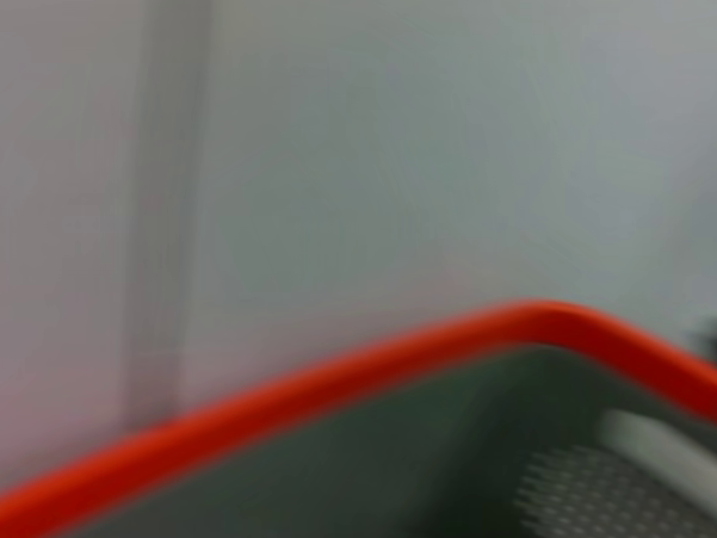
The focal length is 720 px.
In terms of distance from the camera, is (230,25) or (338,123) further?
(338,123)

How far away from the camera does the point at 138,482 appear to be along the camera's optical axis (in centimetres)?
30.3

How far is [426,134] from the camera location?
352mm

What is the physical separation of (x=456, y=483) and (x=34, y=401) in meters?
0.26

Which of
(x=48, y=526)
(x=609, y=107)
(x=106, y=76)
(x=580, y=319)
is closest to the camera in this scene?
(x=106, y=76)

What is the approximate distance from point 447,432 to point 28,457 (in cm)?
23.3

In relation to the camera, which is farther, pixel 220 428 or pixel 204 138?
pixel 220 428

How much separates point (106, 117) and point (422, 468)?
0.937ft

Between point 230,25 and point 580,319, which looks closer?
point 230,25

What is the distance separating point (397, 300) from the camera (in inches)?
15.93

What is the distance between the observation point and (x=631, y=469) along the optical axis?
37.5cm

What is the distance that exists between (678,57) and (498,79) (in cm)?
18.5

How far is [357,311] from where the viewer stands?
38.8 cm

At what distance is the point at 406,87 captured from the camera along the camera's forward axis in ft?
1.07

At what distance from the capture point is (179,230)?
0.29m

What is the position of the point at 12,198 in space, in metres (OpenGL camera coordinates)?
(-0.115, 0.023, -0.244)

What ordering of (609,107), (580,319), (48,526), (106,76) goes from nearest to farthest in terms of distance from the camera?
1. (106,76)
2. (48,526)
3. (580,319)
4. (609,107)

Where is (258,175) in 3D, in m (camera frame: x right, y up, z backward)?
(-0.041, 0.039, -0.301)

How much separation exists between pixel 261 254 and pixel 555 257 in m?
0.25

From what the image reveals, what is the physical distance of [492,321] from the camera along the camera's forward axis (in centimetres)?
40.2

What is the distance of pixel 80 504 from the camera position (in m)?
0.29

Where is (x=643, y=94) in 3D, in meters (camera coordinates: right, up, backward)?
(0.184, 0.112, -0.474)
